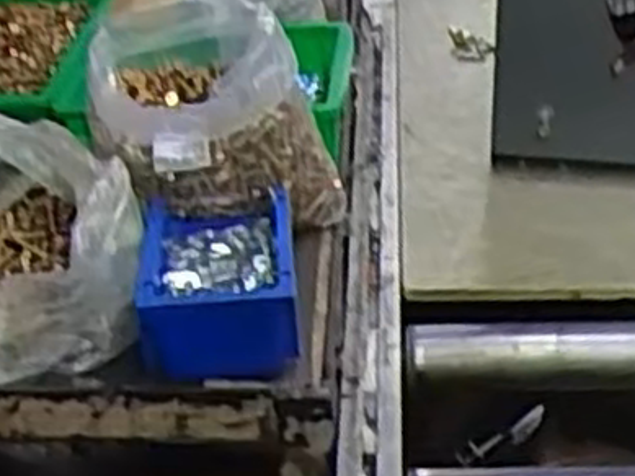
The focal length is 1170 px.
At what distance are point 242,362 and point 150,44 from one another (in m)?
0.293

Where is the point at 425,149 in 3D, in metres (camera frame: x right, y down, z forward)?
(0.097, -0.080, 1.040)

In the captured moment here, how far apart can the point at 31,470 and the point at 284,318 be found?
50.2 centimetres

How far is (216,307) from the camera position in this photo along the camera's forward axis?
751mm

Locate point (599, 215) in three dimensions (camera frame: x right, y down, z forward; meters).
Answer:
(0.226, -0.018, 0.926)

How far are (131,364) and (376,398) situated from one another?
0.165 m

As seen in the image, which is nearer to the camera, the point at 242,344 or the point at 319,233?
the point at 242,344

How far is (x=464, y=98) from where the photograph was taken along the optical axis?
3.553 ft

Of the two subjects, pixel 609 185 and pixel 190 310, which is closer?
pixel 190 310

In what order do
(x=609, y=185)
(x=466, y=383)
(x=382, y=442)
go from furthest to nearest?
1. (x=609, y=185)
2. (x=466, y=383)
3. (x=382, y=442)

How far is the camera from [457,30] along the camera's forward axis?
3.902 ft

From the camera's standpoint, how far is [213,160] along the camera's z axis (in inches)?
31.90

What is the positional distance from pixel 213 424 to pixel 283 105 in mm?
231

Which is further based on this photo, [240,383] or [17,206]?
[17,206]

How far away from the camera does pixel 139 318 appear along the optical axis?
76.1 centimetres

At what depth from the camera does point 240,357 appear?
77.8cm

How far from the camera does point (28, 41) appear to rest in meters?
1.071

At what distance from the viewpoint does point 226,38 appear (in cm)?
89.4

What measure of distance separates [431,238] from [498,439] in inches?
7.71

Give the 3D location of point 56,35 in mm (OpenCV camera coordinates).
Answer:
(-241, -188, 1075)

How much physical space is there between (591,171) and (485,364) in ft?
0.732

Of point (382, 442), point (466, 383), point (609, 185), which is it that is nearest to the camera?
point (382, 442)

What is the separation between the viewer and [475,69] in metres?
1.155
